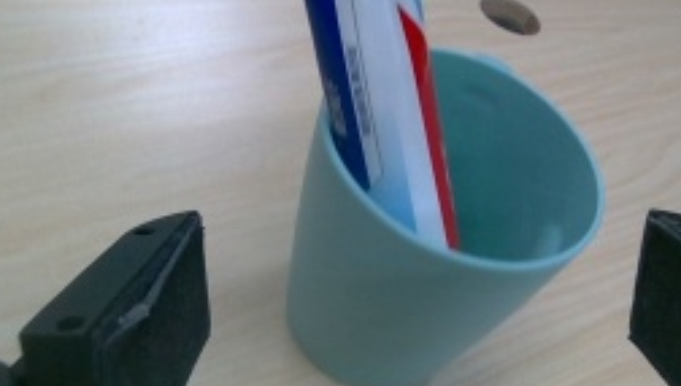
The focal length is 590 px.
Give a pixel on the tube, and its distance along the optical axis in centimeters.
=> [363, 47], 14 cm
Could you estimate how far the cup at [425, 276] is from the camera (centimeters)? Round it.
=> 15 cm
